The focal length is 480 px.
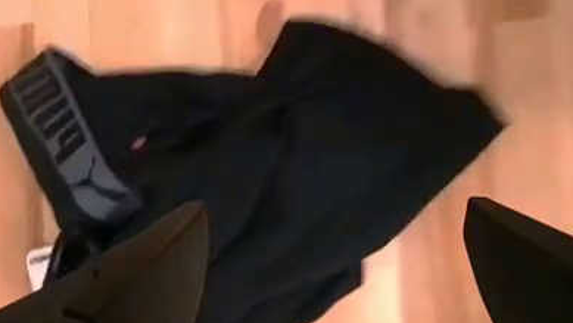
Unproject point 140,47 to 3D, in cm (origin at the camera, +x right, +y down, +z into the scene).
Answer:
(-9.0, -7.0, 29.3)

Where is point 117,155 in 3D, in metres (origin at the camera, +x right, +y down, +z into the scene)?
(-0.098, -0.004, 0.279)

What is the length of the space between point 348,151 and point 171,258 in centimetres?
18.7

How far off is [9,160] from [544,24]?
0.333m

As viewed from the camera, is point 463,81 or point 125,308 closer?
point 125,308

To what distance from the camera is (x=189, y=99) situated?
0.284m

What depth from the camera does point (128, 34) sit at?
0.295 m

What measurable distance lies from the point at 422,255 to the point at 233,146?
120 mm

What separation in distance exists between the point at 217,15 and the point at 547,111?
0.193 m

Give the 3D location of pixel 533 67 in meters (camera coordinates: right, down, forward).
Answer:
(0.133, -0.050, 0.249)

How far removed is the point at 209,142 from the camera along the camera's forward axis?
0.269 meters

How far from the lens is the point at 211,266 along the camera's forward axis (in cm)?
26.0

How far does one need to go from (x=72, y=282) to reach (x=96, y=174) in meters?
0.220

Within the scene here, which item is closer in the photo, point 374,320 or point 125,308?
point 125,308

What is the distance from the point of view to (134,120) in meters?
0.285

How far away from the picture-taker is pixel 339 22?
0.269 meters

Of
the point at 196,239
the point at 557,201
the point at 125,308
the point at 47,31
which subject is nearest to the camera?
the point at 125,308

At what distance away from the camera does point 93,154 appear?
27.6 cm

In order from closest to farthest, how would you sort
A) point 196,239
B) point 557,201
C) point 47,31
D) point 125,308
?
point 125,308
point 196,239
point 557,201
point 47,31

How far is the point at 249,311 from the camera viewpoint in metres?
0.265

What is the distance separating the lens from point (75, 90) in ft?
0.947
